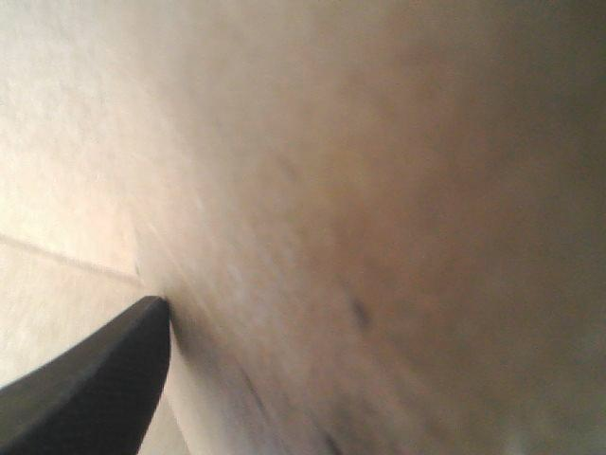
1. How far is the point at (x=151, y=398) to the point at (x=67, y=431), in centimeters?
roughly 3.8cm
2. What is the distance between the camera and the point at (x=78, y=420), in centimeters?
roughly 7.5cm
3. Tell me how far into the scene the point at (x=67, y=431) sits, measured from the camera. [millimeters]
roughly 71mm
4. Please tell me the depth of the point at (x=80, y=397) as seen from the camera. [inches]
roughly 3.0in
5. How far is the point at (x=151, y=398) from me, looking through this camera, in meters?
roughly 0.108m
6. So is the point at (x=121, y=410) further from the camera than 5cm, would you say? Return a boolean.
true
